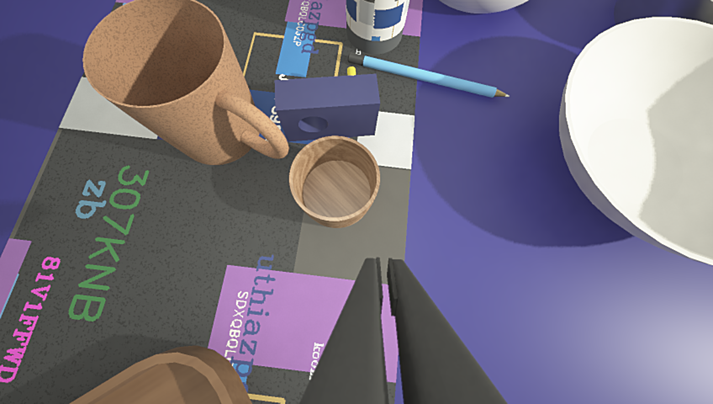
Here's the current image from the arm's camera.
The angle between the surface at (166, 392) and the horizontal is 0°.
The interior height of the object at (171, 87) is 8cm.
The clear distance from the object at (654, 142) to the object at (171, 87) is 18cm.
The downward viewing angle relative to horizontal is 74°.
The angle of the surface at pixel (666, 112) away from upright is 55°.
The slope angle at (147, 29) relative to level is 88°.
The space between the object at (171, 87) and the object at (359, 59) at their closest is 9cm.
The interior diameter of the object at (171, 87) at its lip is 7cm.
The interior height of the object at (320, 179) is 3cm.
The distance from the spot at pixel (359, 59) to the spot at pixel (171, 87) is 15cm.
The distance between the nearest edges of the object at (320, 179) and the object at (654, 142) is 12cm.
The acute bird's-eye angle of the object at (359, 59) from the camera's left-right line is 15°.
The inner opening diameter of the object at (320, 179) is 5cm.
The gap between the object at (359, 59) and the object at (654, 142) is 4cm.
